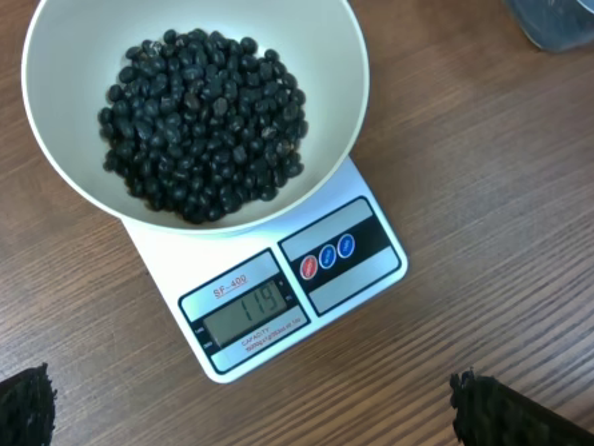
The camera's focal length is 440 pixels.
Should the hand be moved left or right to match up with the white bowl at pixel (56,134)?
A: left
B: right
A
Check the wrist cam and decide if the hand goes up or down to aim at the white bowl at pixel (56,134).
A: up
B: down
A
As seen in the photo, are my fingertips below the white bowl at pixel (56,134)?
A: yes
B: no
A
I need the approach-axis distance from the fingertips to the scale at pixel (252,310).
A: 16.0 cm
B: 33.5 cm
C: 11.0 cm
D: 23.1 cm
A
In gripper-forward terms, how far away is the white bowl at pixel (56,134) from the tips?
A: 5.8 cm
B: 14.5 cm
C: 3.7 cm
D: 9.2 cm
B
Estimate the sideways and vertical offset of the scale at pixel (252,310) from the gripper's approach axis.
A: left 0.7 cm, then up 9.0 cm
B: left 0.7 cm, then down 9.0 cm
B
